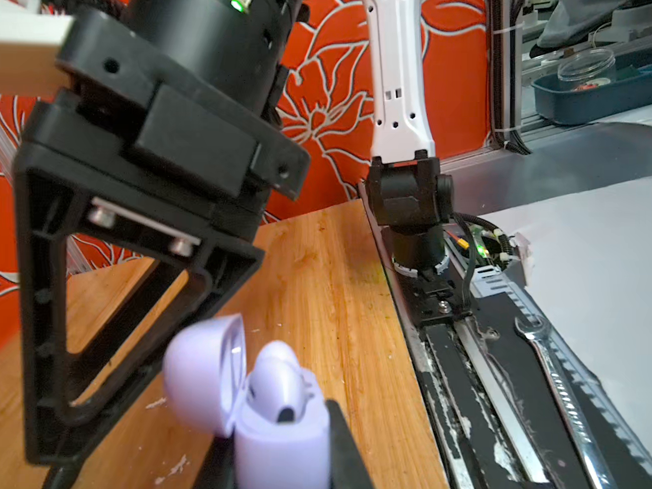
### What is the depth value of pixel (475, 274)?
The depth at pixel (475, 274) is 434 millimetres.

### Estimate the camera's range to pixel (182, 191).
The range from the camera to pixel (182, 191) is 86 millimetres.

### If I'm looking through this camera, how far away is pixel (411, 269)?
From the viewpoint of this photo, pixel (411, 269) is 441 millimetres away.

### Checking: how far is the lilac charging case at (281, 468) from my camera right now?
The distance between the lens and the lilac charging case at (281, 468) is 63 millimetres.

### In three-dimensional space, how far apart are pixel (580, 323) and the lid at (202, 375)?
The 3D distance between pixel (580, 323) and the lid at (202, 375) comes to 390 millimetres.

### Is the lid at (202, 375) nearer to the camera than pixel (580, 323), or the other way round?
In this photo, of pixel (580, 323) and the lid at (202, 375), the one closer to the camera is the lid at (202, 375).

